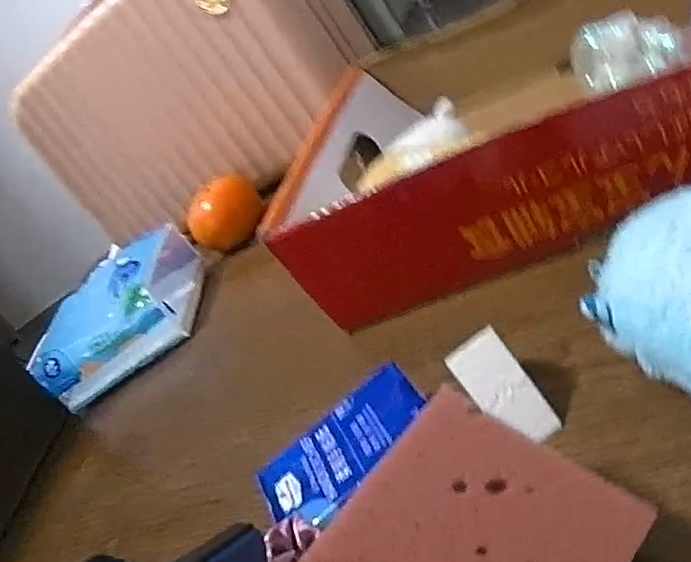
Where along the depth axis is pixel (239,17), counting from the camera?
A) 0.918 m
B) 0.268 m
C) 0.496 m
C) 0.496 m
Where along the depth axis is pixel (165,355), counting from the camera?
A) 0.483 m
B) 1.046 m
A) 0.483 m
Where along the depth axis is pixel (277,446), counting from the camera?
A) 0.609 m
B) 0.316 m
B) 0.316 m
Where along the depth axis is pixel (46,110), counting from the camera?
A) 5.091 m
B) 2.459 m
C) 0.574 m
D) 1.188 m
C) 0.574 m
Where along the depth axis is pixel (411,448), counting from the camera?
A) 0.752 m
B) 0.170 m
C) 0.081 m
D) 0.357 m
B) 0.170 m
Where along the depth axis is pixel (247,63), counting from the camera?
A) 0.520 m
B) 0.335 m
A) 0.520 m
